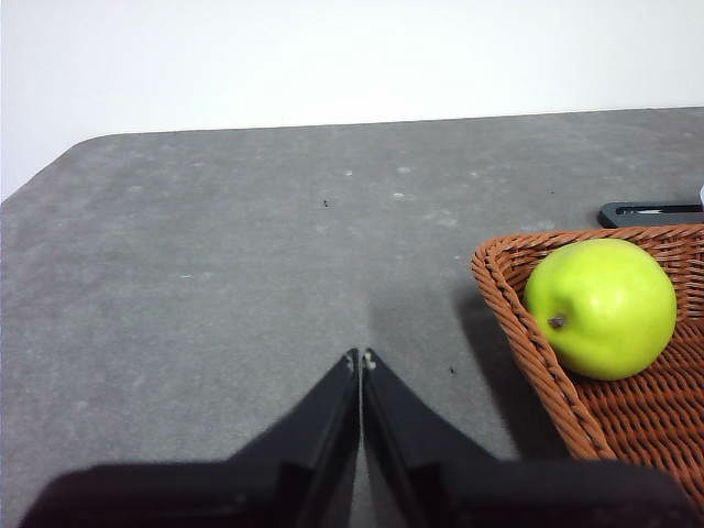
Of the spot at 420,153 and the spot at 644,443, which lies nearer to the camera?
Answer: Of the two, the spot at 420,153 and the spot at 644,443, the one nearest the camera is the spot at 644,443.
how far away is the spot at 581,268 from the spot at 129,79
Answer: Measured point to point, the spot at 129,79 and the spot at 581,268 are 68.6 cm apart.
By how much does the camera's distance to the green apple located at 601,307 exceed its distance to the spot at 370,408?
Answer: The green apple located at 601,307 is more remote from the camera than the spot at 370,408 by 13.4 cm.
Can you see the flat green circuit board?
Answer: No
